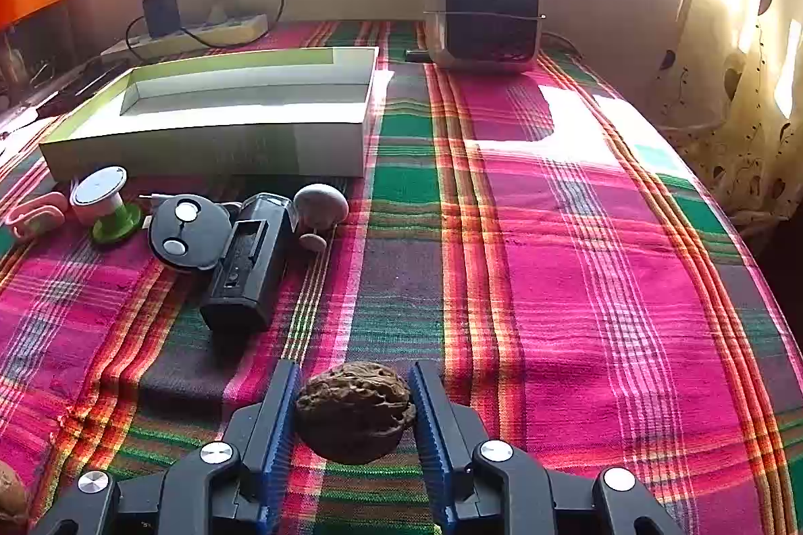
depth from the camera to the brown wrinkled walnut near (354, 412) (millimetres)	96
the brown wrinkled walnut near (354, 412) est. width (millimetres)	30
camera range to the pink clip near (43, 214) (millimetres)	208
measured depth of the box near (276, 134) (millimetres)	222
